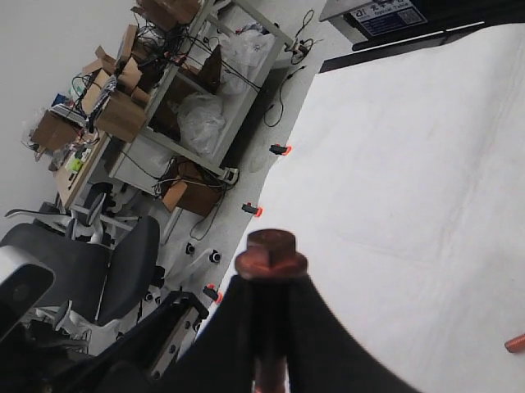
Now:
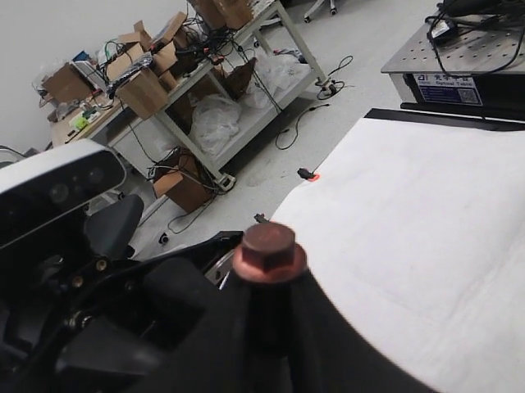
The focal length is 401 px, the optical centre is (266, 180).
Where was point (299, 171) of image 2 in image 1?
[271, 148]
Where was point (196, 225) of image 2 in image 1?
[215, 226]
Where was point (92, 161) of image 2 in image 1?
moved
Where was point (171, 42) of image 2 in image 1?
[131, 57]
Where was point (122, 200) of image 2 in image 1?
[139, 226]
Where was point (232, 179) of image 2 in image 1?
[235, 171]
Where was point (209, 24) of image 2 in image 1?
[162, 27]
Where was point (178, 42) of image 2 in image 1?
[137, 55]
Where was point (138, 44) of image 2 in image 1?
[101, 71]
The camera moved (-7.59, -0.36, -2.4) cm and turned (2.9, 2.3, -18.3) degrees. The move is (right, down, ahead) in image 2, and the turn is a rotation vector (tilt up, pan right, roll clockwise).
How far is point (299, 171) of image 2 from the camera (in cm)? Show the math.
In image 1: (271, 148)
Lens distortion: small
Corrected for the turn = (271, 148) rotated by (-2.9, -2.3, 18.3) degrees = (262, 169)
Shift in x = 262 - 299 = -37 px
Pixels from centre = 262 - 266 = -4 px
Depth = (focal length * move right - pixels from centre * move ahead) / shift = (401 * (-7.59) - (-4) * (-2.4)) / (-37) = (-3043.59 - 9.6) / (-37) = -3053.19 / (-37) = 82.5 cm
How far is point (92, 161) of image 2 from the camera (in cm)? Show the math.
In image 1: it moved, so can't triangulate
Estimated depth ~ 14.8 cm
